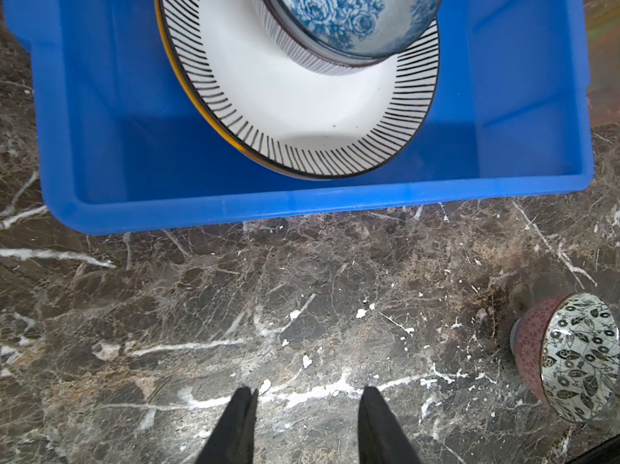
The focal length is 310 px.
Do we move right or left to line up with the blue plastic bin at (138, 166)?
left

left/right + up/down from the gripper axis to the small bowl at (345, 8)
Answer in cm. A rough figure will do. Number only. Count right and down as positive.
(3, -12)

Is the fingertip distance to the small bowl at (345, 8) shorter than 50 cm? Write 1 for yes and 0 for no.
1

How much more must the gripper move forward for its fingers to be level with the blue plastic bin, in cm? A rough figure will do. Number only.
16

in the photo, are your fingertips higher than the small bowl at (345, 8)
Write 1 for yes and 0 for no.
0

